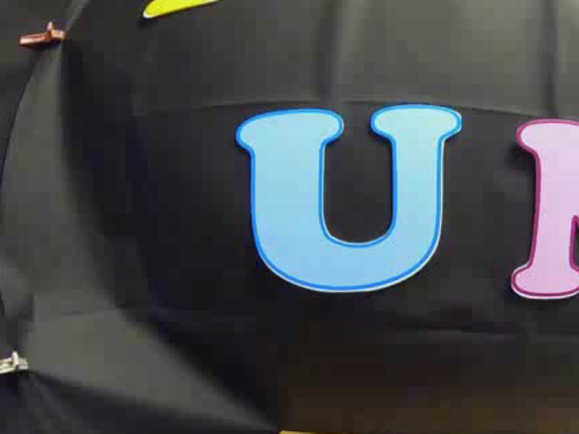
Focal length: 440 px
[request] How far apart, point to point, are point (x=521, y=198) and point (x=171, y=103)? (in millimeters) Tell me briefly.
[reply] The real-world distance between point (x=521, y=198) and point (x=171, y=103) is approximately 578 mm.
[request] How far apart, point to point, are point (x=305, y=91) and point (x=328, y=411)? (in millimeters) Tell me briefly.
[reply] The real-world distance between point (x=305, y=91) and point (x=328, y=411) is approximately 567 mm.
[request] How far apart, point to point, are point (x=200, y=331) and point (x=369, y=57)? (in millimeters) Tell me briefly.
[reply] The real-world distance between point (x=200, y=331) and point (x=369, y=57) is approximately 547 mm.
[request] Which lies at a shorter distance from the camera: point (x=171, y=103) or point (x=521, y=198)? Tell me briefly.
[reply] The nearer to the camera, of point (x=171, y=103) and point (x=521, y=198), is point (x=521, y=198).
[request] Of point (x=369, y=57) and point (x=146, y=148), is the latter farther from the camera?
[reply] Yep.
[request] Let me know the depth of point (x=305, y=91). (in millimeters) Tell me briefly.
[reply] The depth of point (x=305, y=91) is 628 mm.
